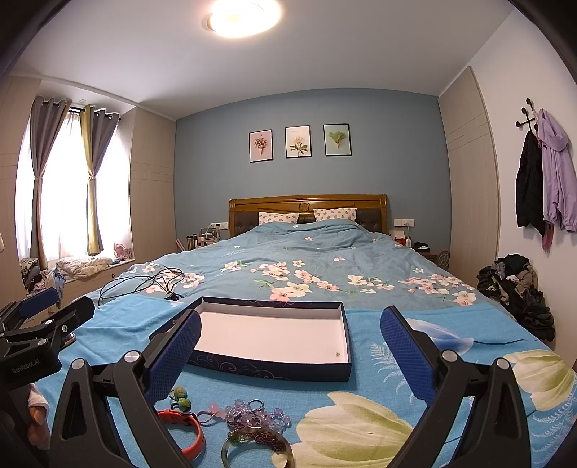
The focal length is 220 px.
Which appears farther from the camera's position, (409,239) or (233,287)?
(409,239)

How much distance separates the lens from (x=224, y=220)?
2698 mm

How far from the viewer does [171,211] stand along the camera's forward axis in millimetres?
2765

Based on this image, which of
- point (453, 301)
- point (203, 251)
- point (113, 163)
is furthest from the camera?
point (113, 163)

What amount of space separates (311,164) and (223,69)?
4.843 ft

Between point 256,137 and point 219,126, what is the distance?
583 mm

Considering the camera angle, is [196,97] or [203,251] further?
[196,97]

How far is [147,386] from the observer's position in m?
0.054

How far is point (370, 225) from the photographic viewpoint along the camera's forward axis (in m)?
2.220

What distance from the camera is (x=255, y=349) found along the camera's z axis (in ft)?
1.041

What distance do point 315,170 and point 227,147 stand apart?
1.165 metres

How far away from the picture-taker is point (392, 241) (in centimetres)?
166.9

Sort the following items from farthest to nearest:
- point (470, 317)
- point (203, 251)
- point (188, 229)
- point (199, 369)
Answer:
point (188, 229) > point (203, 251) > point (470, 317) > point (199, 369)

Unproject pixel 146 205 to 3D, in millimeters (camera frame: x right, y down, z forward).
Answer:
(-1766, -546, 2299)

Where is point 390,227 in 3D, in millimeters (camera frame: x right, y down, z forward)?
(1130, -248, 2308)

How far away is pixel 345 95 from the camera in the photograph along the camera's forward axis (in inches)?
83.93

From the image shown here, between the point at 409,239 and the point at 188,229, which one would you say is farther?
the point at 188,229

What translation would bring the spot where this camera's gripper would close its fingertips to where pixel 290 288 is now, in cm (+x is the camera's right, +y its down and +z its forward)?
(0.3, 9.2, 58.5)

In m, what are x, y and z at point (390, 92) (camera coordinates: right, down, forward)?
(1.230, -1.926, 2.000)

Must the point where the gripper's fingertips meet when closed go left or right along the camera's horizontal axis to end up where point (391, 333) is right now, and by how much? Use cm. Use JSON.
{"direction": "right", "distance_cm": 4.8}

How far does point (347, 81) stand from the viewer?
196.8 centimetres

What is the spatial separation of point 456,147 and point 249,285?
2.573 metres

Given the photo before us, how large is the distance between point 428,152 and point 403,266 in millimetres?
1902

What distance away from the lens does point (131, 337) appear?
306mm

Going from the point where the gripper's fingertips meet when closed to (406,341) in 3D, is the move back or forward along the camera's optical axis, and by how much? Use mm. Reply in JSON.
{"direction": "back", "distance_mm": 51}

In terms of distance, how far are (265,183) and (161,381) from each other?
8.528ft

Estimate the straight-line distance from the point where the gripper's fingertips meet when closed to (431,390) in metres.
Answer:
0.091
